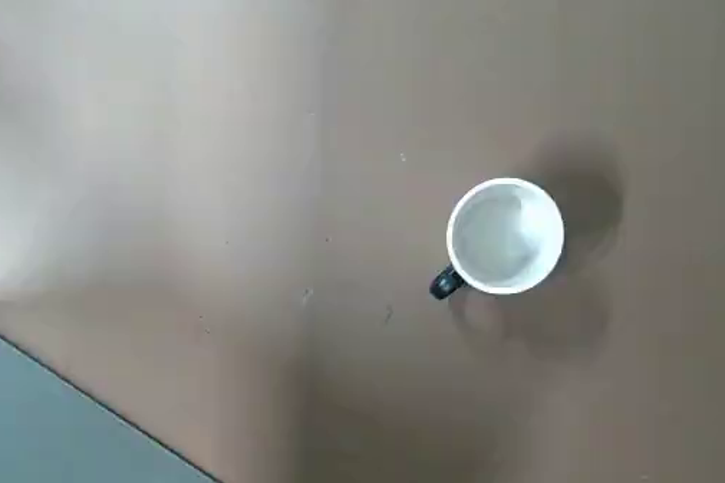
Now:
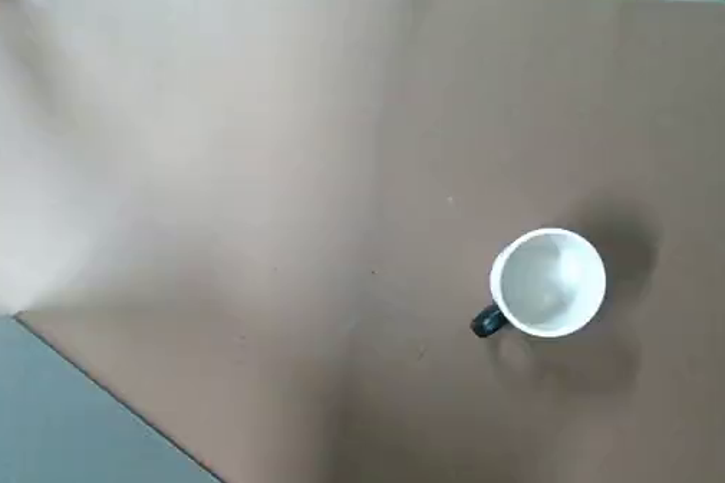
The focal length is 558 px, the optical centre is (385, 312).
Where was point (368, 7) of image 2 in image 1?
out of view
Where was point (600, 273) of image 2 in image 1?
[559, 224]
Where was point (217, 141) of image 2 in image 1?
[153, 114]
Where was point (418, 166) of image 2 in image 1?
[364, 123]
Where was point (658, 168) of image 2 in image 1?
[617, 106]
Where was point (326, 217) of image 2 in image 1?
[273, 186]
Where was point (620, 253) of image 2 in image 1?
[582, 200]
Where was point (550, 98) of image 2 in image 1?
[498, 39]
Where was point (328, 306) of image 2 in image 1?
[282, 279]
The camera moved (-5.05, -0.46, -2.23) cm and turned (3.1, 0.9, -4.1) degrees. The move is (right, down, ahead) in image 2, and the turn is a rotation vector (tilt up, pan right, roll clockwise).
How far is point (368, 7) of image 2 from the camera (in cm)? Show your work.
Same point in image 1: out of view, so can't triangulate
Depth by eye ≈ 56.1 cm
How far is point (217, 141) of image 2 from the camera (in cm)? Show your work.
Same point in image 1: (153, 114)
Lens distortion: small
With the camera's turn undone = (153, 114) rotated by (-3.1, -0.9, 4.1) degrees = (161, 130)
Disparity in x = 161 - 217 = -56 px
Pixels from centre = 161 - 385 = -224 px
Depth = (focal length · move right - pixels from centre · move ahead) / disparity = (558 · (-5.05) - (-224) · (-2.23)) / (-56) = (-2817.9 - 499.52) / (-56) = -3317.42 / (-56) = 59.2 cm
